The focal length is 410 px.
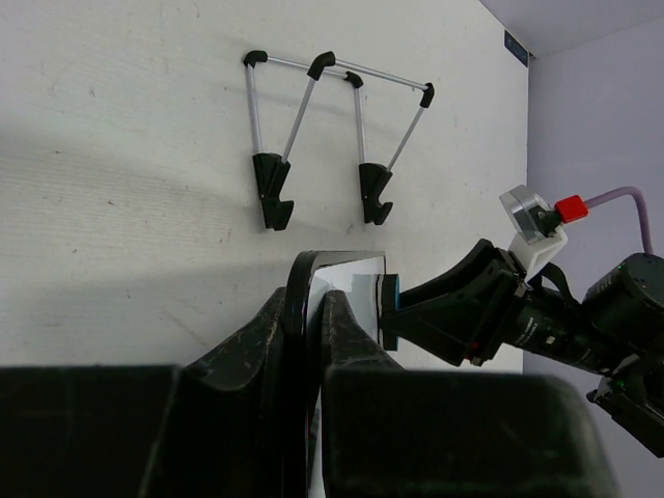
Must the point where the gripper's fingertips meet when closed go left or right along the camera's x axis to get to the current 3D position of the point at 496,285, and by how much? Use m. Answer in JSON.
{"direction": "right", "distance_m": 0.146}

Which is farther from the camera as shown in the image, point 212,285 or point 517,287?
point 212,285

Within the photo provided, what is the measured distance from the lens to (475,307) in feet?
1.129

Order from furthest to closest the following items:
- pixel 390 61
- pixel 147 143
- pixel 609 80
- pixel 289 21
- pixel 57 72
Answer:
pixel 609 80 → pixel 390 61 → pixel 289 21 → pixel 147 143 → pixel 57 72

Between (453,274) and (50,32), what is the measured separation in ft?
1.214

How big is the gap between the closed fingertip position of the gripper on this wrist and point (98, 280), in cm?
22.0

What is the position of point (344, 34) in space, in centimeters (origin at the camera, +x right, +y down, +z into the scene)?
(2.4, -25.3, 47.0)

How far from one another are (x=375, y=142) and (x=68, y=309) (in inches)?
14.68

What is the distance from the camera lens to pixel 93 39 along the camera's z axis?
29.5 centimetres

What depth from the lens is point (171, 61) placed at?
334 millimetres

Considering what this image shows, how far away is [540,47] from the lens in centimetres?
82.1

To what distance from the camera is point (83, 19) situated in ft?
0.955

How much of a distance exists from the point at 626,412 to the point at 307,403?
342 mm

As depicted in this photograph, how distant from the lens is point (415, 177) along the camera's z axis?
56.2cm

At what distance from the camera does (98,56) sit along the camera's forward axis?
0.297m

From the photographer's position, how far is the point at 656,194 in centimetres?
70.1

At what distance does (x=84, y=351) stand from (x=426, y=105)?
0.380 meters

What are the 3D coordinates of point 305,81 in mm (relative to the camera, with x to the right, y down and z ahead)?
(-20, -181, 430)

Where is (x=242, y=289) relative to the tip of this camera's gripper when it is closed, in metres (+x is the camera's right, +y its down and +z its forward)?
(-0.071, 0.018, 0.231)

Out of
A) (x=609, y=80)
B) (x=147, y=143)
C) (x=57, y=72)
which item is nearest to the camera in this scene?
(x=57, y=72)

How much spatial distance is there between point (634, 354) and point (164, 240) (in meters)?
0.392

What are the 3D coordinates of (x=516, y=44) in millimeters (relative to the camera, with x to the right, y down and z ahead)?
(376, -409, 789)

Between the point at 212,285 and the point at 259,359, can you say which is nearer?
the point at 259,359

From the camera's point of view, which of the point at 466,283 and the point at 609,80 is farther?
the point at 609,80

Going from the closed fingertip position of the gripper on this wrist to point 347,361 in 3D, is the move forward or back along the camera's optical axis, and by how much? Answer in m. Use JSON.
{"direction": "back", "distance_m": 0.066}

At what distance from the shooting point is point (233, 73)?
373 millimetres

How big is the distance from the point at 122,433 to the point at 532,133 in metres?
0.986
